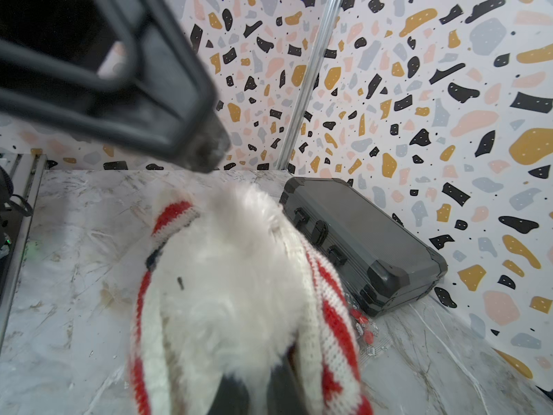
Which of the two, point (449, 155) or point (369, 174), is further from the camera?
point (369, 174)
Check the photo: how much farther is point (278, 95) than point (471, 43), in mm? Roughly is fine.
283 mm
How far off is point (90, 275) from whoever took this picture, in mm? Roughly is fine.
326 mm
